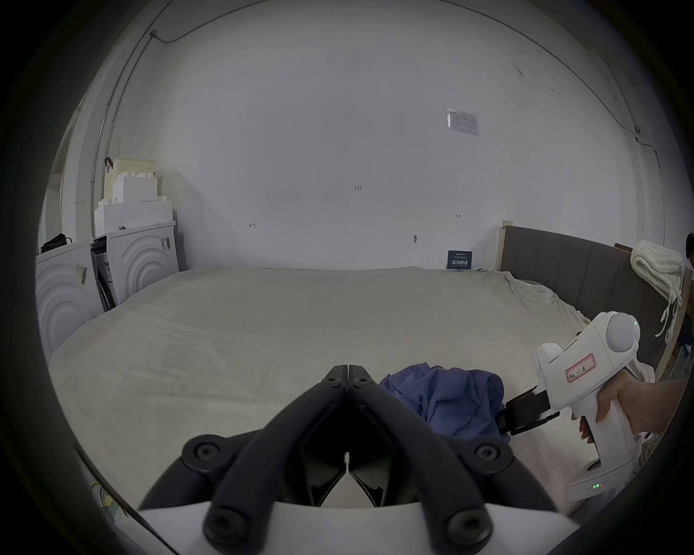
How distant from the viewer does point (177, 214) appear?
1.125 metres

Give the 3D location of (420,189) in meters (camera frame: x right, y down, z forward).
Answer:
(0.413, -0.506, 1.053)

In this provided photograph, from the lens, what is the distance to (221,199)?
109.8 centimetres

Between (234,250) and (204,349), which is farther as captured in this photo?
(234,250)

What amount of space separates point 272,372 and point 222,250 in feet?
3.765

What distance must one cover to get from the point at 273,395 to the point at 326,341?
18.7cm

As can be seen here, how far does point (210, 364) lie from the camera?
1.140 ft

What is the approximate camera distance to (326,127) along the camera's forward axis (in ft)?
3.156

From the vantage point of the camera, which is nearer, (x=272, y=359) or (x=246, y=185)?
(x=272, y=359)

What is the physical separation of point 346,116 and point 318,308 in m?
1.073

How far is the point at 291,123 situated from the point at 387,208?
774 millimetres

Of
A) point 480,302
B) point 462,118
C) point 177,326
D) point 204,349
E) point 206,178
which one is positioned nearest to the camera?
point 204,349

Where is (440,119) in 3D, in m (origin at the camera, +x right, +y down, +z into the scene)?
(0.557, -0.959, 0.909)

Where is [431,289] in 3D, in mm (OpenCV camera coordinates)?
(343, 47, 798)

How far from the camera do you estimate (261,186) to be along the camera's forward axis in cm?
107.6

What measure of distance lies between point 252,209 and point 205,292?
2.038 ft

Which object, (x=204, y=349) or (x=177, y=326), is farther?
(x=177, y=326)

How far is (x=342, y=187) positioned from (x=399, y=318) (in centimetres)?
81.4

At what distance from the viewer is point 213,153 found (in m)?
1.002

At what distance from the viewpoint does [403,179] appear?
104.1cm

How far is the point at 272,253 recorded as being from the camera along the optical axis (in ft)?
3.895

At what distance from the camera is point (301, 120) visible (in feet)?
3.110

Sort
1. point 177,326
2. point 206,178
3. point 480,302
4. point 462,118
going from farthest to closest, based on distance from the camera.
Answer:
point 206,178, point 462,118, point 480,302, point 177,326
